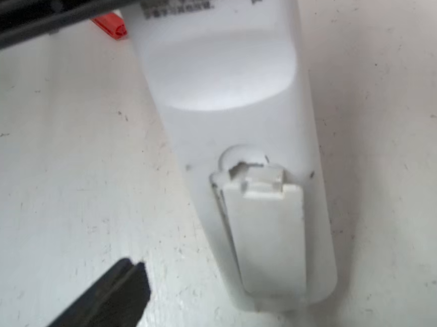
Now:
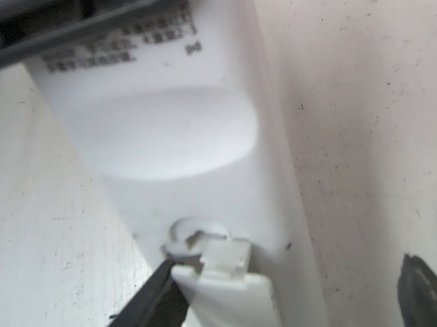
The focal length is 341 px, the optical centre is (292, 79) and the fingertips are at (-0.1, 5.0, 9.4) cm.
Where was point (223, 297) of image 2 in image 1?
[263, 209]
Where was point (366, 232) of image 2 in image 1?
[363, 184]
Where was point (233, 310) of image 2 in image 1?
[269, 224]
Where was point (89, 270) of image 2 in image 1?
[115, 232]
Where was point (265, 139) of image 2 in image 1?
[301, 76]
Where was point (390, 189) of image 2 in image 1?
[382, 149]
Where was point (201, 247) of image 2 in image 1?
[241, 176]
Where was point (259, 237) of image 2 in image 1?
[290, 164]
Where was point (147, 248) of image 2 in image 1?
[198, 178]
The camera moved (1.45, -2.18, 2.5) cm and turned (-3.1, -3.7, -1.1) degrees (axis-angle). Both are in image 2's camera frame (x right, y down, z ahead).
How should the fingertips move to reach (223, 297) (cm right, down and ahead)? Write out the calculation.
In image 1: (263, 209)
Lens distortion: small
With the camera's turn undone = (263, 209) rotated by (3.1, 3.7, 1.1) degrees = (283, 187)
Parallax in y = 187 − 297 = -110 px
Pixels from centre = 187 − 79 = 108 px
Depth = (focal length × move down − pixels from centre × move ahead) / parallax = (341 × (-2.18) − 108 × 2.5) / (-110) = (-743.38 − 270) / (-110) = -1013.38 / (-110) = 9.2 cm
Right of the camera ≈ -1.9 cm
Down from the camera ≈ 5.5 cm
From the fingertips = (right, down, depth) − fingertips = (-1.9, 5.5, 9.2) − (-0.1, 5.0, 9.4) = (-1.8, 0.5, -0.2) cm
If I closed now, would that point be between the fingertips? yes
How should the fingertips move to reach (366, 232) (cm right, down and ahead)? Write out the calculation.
In image 1: (363, 184)
Lens distortion: small
With the camera's turn undone = (363, 184) rotated by (3.1, 3.7, 1.1) degrees = (383, 167)
Parallax in y = 167 − 232 = -65 px
Pixels from centre = 167 − 79 = 88 px
Depth = (focal length × move down − pixels from centre × move ahead) / parallax = (341 × (-2.18) − 88 × 2.5) / (-65) = (-743.38 − 220) / (-65) = -963.38 / (-65) = 14.8 cm
Right of the camera ≈ 3.2 cm
Down from the camera ≈ 6.2 cm
From the fingertips = (right, down, depth) − fingertips = (3.2, 6.2, 14.8) − (-0.1, 5.0, 9.4) = (3.3, 1.2, 5.4) cm
If I closed now, would that point be between the fingertips? no
